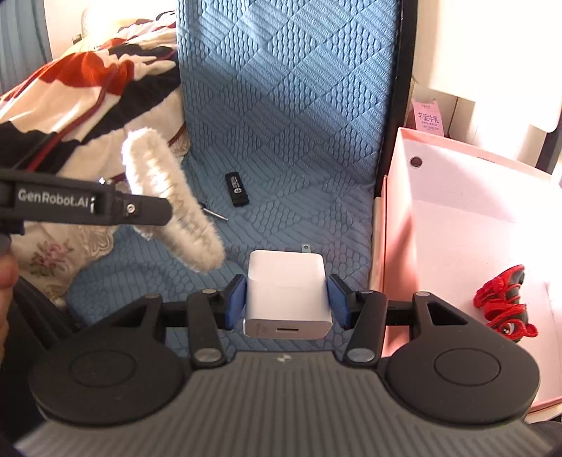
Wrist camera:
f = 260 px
(1) How far away does the point at (x=374, y=295) sit from the point where this was shot, in mm?
Solution: 91
(2) How far away does the point at (x=364, y=114) sit from the point where this was shot, in mm?
Solution: 340
(3) Where along the depth axis is the point at (x=471, y=270), counting from the camera, in mm?
Solution: 279
(4) Is it the point at (x=329, y=262) or the point at (x=340, y=112) that's closer to the camera?
Solution: point at (x=329, y=262)
(5) Can you tell how far the point at (x=162, y=149) is from the camera, in mm?
Solution: 163
